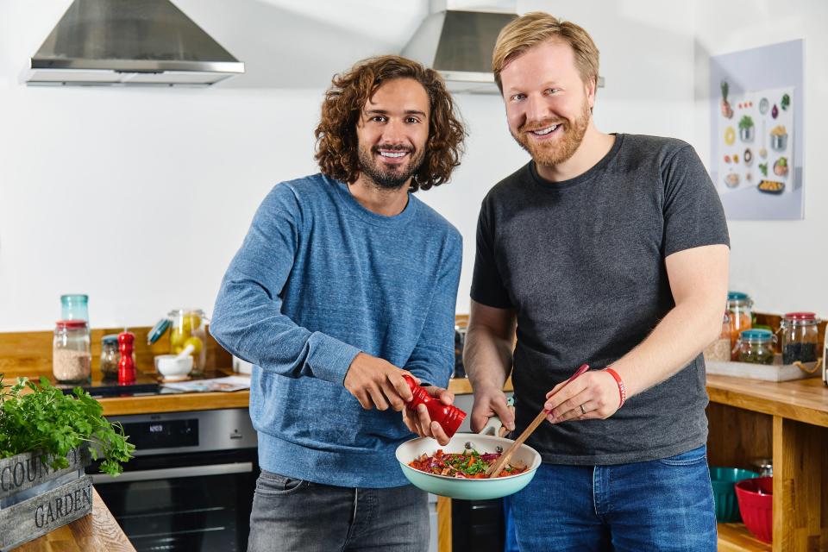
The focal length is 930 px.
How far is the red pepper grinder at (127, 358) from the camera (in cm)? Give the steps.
Opposite edges: (126, 331), (127, 385)
Actual size: about 18.3 cm
Size in the image = sqrt((127 - 126)^2 + (385 - 331)^2) = 54 px
Distance = focal length * actual size / size in the image = 930 * 18.3 / 54 = 315.2 cm
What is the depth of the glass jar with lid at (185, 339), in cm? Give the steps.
Opposite edges: (191, 308), (193, 375)
Actual size: about 23.2 cm
Size in the image = sqrt((193 - 191)^2 + (375 - 308)^2) = 67 px
Distance = focal length * actual size / size in the image = 930 * 23.2 / 67 = 322.0 cm
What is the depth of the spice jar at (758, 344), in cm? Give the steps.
Opposite edges: (736, 350), (774, 350)
Actual size: about 12.4 cm
Size in the image = 774 - 736 = 38 px
Distance = focal length * actual size / size in the image = 930 * 12.4 / 38 = 303.5 cm
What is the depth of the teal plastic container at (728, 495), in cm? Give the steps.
Opposite edges: (733, 467), (733, 522)
Actual size: about 18.0 cm
Size in the image = 522 - 467 = 55 px
Distance = focal length * actual size / size in the image = 930 * 18.0 / 55 = 304.4 cm
